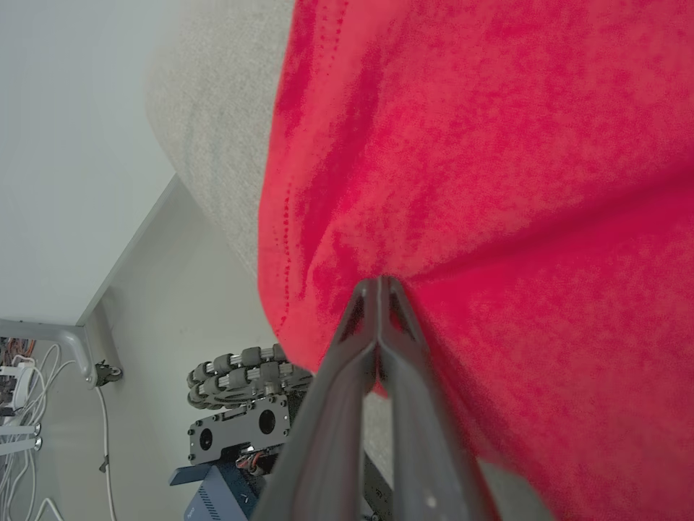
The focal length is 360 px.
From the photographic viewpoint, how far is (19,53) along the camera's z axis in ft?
1.960

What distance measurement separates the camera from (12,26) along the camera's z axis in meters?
0.574

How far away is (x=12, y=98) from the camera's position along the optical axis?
619 mm

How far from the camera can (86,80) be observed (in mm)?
633

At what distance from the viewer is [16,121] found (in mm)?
633

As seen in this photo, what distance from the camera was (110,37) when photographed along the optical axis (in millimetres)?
635
